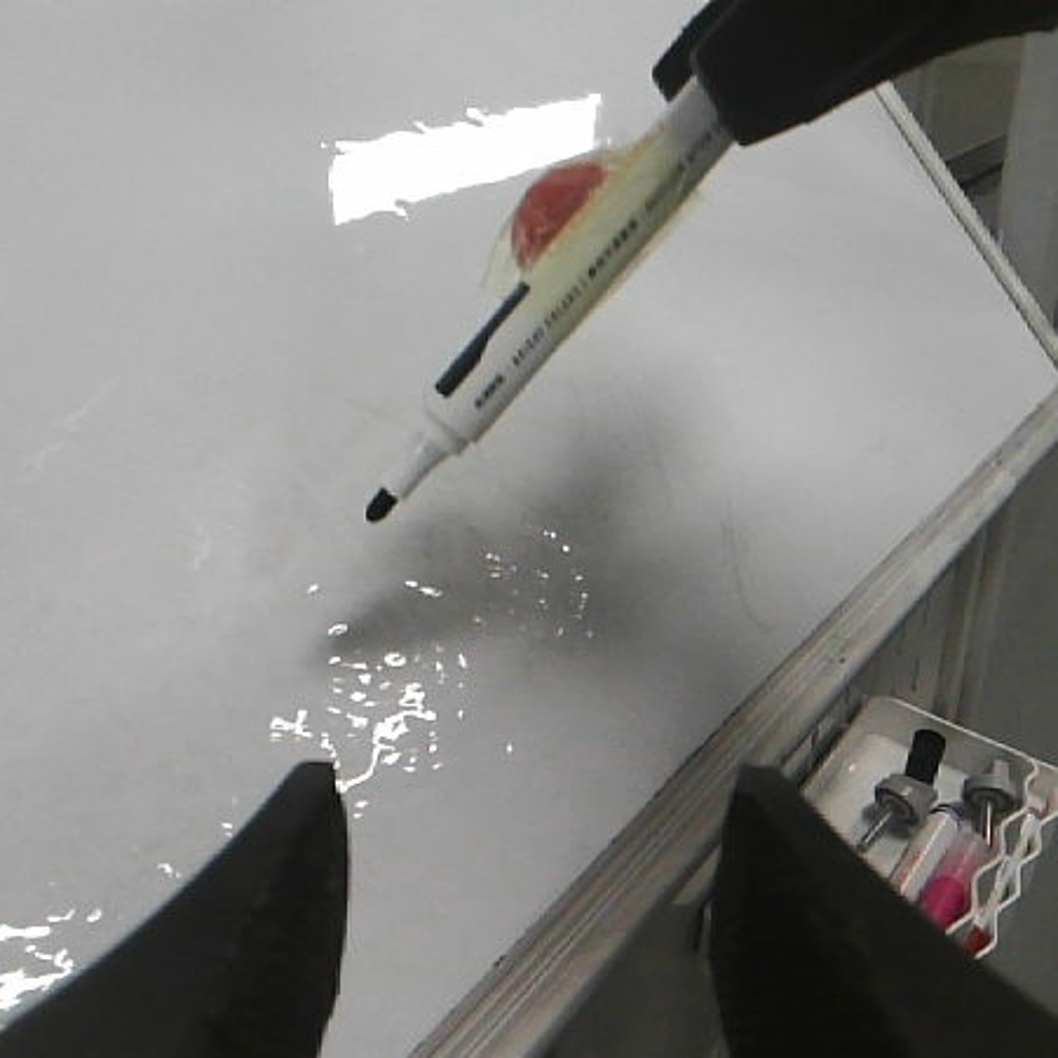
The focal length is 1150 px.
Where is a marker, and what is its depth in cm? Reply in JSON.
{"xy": [660, 170], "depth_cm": 23.2}
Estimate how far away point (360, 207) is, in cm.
33.2
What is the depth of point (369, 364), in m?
0.310
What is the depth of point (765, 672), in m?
0.364
